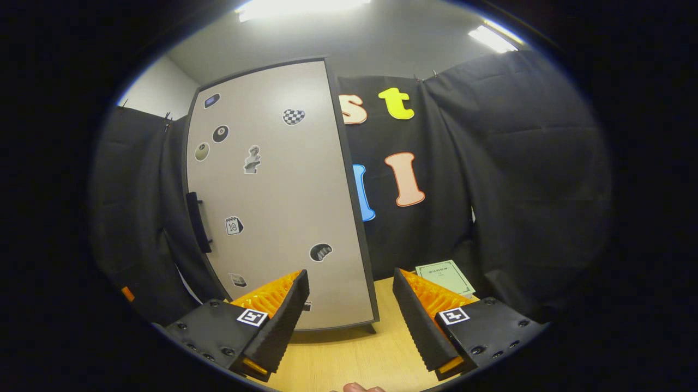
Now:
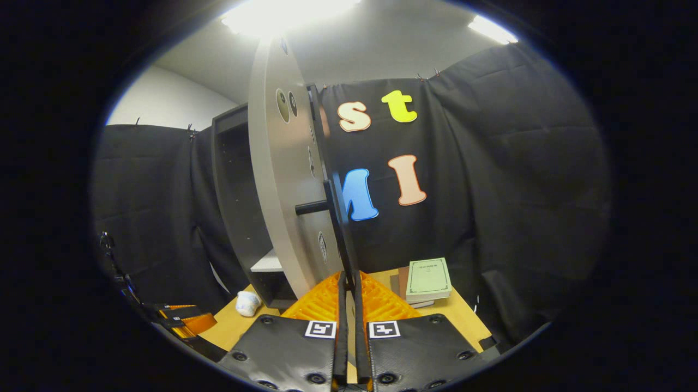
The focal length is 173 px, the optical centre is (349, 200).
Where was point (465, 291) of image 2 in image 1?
hidden
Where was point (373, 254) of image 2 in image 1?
hidden
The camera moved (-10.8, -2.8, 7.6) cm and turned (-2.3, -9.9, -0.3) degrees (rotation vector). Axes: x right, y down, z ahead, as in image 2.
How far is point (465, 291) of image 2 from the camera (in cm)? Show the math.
Same point in image 1: hidden, so can't triangulate
Estimated depth: about 83.4 cm
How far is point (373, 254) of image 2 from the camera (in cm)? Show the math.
Same point in image 1: hidden, so can't triangulate
Estimated depth: about 96.1 cm
